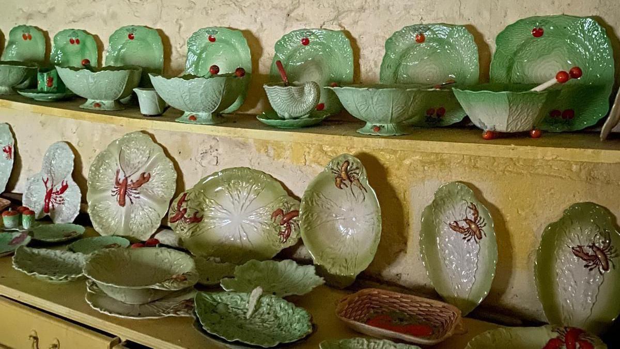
How far is it from the footed green bowl at (199, 95) over to the point at (496, 169)?
[a] 1.62 meters
[b] 0.73 meters
[c] 1.09 meters
[d] 2.42 meters
-> b
How far into the scene is the footed green bowl at (199, 95), counting from the camera?
[a] 1.23 meters
[b] 2.11 meters
-> b
Which sits in front relative to the camera, the lobster plate at (55, 186) or the woven wicker basket?
[a] the woven wicker basket
[b] the lobster plate
-> a
Determine whether the green ceramic plate at (458, 246) is positioned at a distance of less than 4 meters from the camera.
[a] Yes
[b] No
-> a
Is the point at (45, 277) nearer than 5 meters to the camera or not?
[a] Yes
[b] No
-> a
